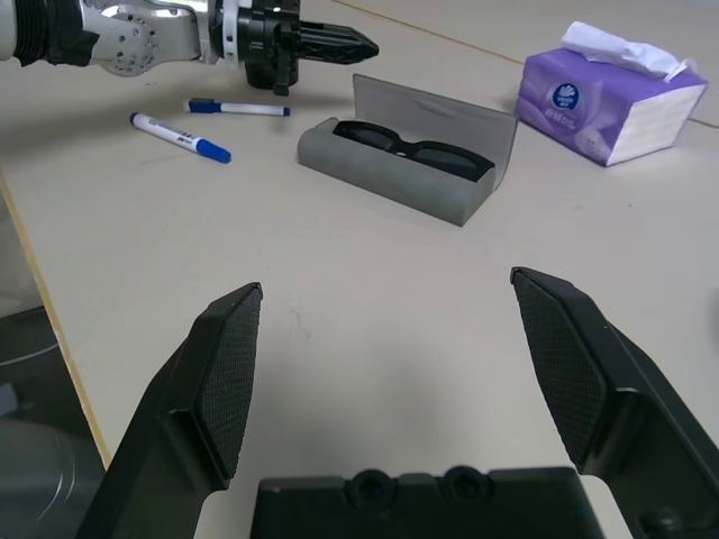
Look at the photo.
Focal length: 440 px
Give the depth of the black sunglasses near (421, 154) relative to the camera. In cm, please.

34.9 cm.

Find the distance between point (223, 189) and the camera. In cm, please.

35.2 cm.

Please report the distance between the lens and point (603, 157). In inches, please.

15.0 in.

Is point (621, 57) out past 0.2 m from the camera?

Yes.

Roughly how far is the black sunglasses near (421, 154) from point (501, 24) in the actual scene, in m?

0.532 m.

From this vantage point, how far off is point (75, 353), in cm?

23.2 cm.

